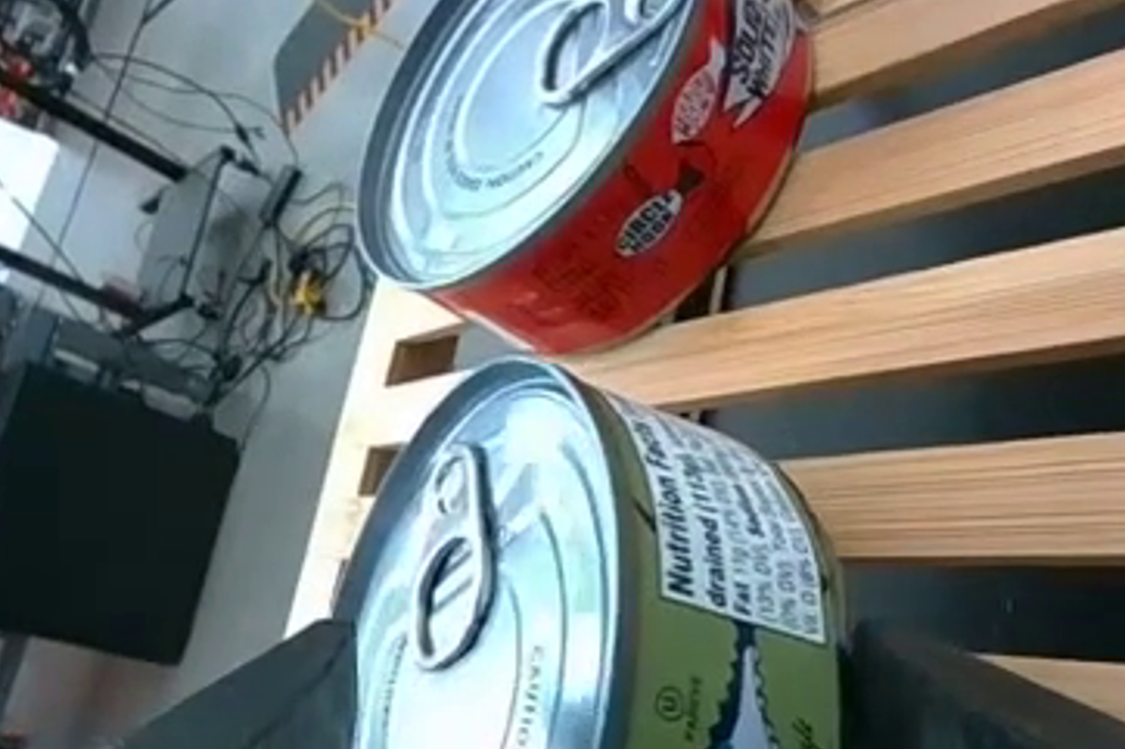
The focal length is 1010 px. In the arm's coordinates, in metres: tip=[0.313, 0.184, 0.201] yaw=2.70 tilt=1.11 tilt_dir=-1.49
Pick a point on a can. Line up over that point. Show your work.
Can: at (601, 97)
Where the gripper would land: (608, 660)
Error right in the picture ≈ 0.002 m
Error up in the picture ≈ 0.095 m
Picture right, in the arm's axes = (cos(yaw), sin(yaw)) = (cos(2.70), sin(2.70)) = (-0.904, 0.427)
Picture up, in the arm's axes = (-sin(yaw), cos(yaw)) = (-0.427, -0.904)
Move = error right × picture right + error up × picture up = 0.002 × (-0.904, 0.427) + 0.095 × (-0.427, -0.904) = (-0.042, -0.085) m
New position = tip + move = (0.313, 0.184) + (-0.042, -0.085) = (0.271, 0.099) m
Length of the move = √((-0.042)² + (-0.085)²) = 0.095 m
Lined up already (within 0.02 m)? 0.095 ≥ 0.02, so no
